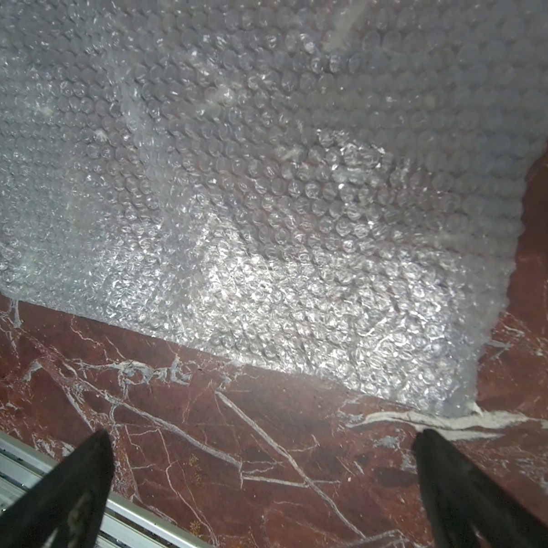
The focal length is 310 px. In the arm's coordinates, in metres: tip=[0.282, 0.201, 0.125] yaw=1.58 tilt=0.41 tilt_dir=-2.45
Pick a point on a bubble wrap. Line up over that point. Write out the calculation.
Bubble wrap: at (250, 172)
Spot straight below the gripper: (310, 324)
Error right in the image ~ -0.040 m
Error up in the image ~ 0.092 m
Image right, in the arm's axes = (cos(yaw), sin(yaw)) = (cos(1.58), sin(1.58)) = (-0.009, 1.000)
Image up, in the arm's axes = (-sin(yaw), cos(yaw)) = (-1.000, -0.009)
Move = error right * image right + error up * image up = -0.040 * (-0.009, 1.000) + 0.092 * (-1.000, -0.009) = (-0.092, -0.041) m
New position = tip + move = (0.282, 0.201) + (-0.092, -0.041) = (0.190, 0.160) m
Distance to move = sqrt((-0.092)**2 + (-0.041)**2) = 0.101 m
Lined up before the move (within 0.02 m)? 0.101 >= 0.02, so no
